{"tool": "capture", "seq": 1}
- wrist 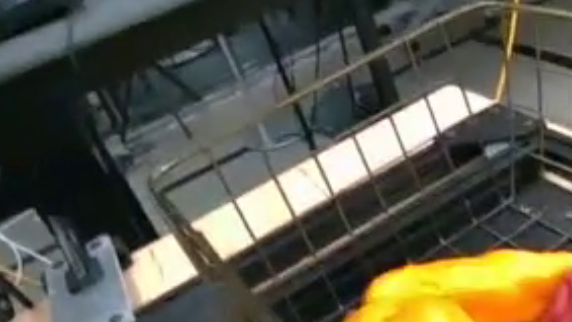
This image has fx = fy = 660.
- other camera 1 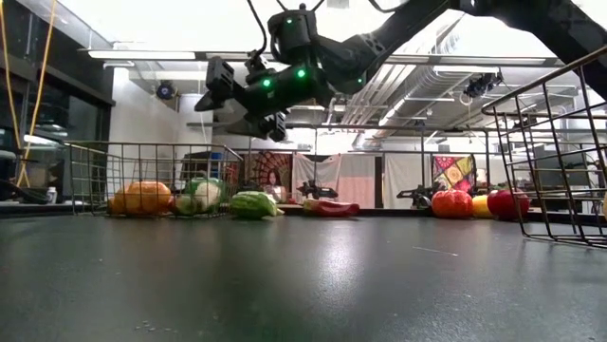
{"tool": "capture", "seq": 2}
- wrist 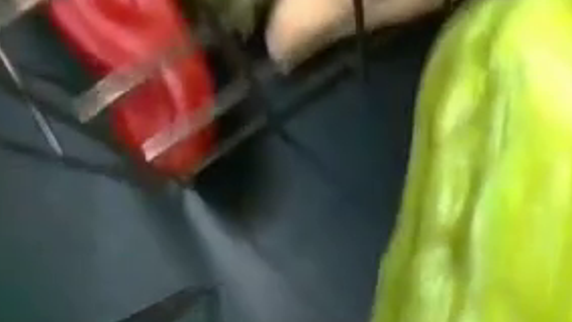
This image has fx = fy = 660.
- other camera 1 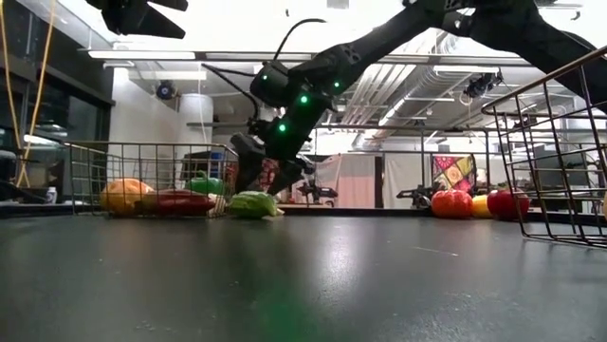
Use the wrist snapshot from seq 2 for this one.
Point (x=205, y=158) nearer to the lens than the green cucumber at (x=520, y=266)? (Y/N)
N.

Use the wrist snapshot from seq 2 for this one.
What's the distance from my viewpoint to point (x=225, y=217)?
That's 16.7cm.

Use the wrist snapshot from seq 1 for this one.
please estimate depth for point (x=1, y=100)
Point (x=1, y=100) sits about 65.2cm away.

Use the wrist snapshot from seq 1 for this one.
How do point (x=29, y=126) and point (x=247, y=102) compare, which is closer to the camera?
Point (x=29, y=126) is closest.

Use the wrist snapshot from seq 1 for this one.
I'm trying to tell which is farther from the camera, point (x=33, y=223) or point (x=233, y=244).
That would be point (x=33, y=223).

